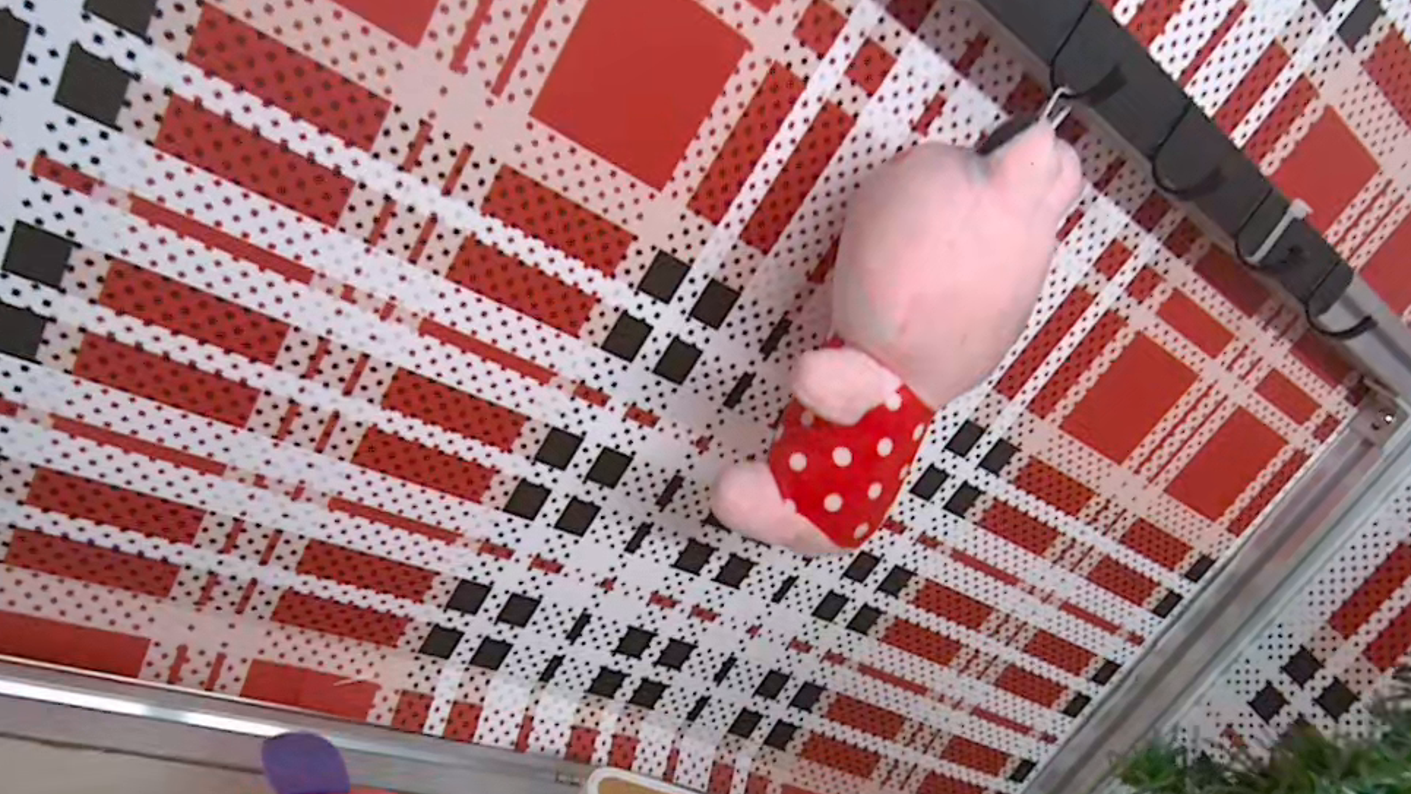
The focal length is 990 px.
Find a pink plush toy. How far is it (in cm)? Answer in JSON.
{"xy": [958, 220], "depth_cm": 38.4}
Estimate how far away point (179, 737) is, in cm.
46.7
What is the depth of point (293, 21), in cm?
35.6
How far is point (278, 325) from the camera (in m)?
0.422
